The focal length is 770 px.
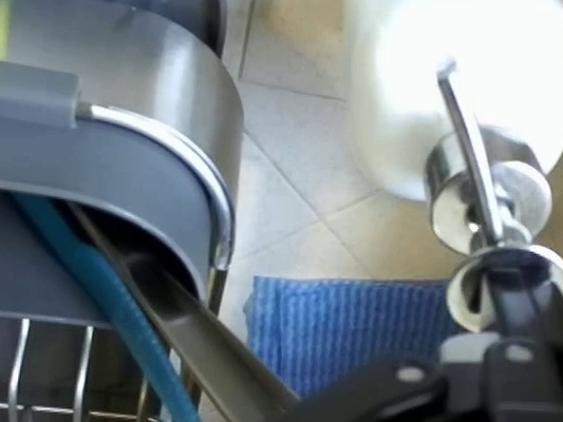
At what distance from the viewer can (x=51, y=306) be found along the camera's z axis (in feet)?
0.79

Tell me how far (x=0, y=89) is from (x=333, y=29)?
0.17 m

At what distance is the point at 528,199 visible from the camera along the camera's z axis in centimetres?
18.7

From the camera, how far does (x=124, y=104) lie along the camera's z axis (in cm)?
23.8

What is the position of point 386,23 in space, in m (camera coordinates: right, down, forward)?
(0.029, -0.051, 0.213)

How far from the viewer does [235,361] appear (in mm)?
223

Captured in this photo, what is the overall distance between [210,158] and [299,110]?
13.5 cm

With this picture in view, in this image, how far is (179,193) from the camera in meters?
0.24

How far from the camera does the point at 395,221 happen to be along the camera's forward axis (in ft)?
1.39

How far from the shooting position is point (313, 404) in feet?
0.37

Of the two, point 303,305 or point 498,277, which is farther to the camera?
point 303,305

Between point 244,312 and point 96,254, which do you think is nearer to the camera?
point 96,254

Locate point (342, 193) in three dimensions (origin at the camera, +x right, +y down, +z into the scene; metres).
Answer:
(0.033, -0.009, 0.412)

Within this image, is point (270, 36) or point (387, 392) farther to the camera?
point (270, 36)

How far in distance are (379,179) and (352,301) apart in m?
0.23

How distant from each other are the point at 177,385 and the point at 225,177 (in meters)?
0.07

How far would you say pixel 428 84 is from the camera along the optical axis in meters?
0.21

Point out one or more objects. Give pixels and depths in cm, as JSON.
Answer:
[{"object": "white pump bottle", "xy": [448, 16], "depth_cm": 20.8}]
